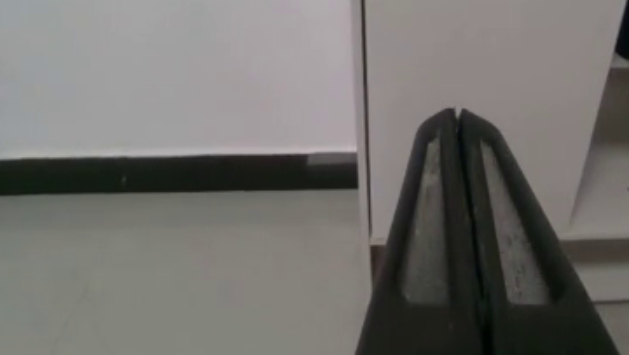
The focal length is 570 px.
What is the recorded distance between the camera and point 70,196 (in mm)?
929

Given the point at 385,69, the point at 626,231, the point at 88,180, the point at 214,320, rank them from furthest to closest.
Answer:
1. the point at 88,180
2. the point at 214,320
3. the point at 626,231
4. the point at 385,69

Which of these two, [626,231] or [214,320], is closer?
[626,231]

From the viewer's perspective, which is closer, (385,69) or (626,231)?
(385,69)

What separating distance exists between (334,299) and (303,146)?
0.231 metres

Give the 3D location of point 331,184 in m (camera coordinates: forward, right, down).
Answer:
(0.883, 0.027, 0.010)

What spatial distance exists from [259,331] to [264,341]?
18 mm

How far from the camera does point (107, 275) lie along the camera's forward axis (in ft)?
2.691

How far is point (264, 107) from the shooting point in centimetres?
81.7

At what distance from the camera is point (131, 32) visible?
76.0 centimetres

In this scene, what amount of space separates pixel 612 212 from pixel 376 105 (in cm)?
34.8

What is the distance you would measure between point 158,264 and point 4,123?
0.288 m

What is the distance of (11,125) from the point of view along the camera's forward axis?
0.863 metres

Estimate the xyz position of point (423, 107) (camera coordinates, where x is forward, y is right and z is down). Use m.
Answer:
(0.503, 0.097, -0.062)

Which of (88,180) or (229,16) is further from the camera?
(88,180)

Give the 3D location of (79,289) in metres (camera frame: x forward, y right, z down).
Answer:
(0.809, -0.297, 0.143)

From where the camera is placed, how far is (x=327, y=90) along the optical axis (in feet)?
2.602

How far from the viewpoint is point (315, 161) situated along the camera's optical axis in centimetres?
86.3

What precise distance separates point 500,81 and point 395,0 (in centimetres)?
12.3

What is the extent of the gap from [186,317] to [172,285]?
5.7 centimetres

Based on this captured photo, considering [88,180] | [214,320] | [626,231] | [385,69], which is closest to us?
[385,69]

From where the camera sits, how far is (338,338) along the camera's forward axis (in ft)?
2.319

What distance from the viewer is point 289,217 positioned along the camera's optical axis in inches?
33.80
